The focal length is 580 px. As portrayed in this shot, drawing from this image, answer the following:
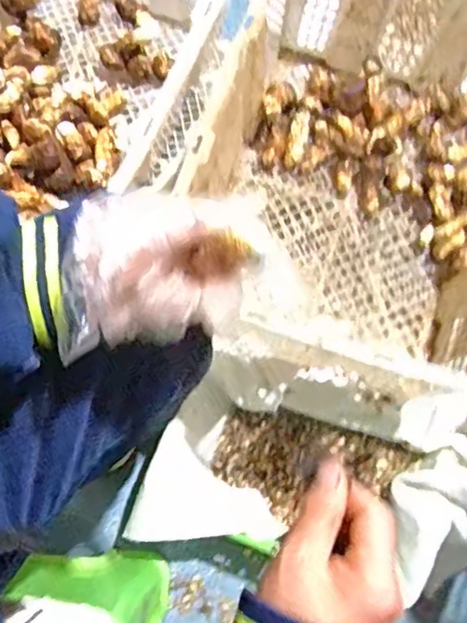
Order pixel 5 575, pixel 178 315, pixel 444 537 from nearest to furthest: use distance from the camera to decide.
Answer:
pixel 178 315 < pixel 5 575 < pixel 444 537

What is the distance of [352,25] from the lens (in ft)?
2.539

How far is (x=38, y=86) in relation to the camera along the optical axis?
745 millimetres

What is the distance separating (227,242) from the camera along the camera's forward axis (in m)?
0.332

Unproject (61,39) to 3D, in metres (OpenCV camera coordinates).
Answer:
(-0.240, -0.368, 0.801)

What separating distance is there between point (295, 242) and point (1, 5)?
1.694 ft

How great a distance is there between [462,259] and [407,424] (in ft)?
0.665

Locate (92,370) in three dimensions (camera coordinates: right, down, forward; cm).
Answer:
(-9.6, 4.1, 38.0)

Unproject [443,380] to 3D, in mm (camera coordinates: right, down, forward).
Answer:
(177, 62, 521)

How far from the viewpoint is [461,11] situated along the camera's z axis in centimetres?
73.2

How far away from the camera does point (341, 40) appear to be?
79.2 cm

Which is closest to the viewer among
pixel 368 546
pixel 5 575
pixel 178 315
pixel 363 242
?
pixel 368 546

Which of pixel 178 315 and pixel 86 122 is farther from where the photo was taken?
pixel 86 122

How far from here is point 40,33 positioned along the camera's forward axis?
768mm

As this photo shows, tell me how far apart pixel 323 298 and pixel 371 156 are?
0.184 m

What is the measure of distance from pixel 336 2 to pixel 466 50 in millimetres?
166

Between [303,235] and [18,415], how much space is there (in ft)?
1.489

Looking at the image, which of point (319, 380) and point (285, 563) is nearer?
point (285, 563)

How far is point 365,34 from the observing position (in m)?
0.783

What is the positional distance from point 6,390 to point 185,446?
39.4cm

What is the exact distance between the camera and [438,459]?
71.6cm

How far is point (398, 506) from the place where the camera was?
709 mm

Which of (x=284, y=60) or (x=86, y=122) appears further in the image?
(x=284, y=60)
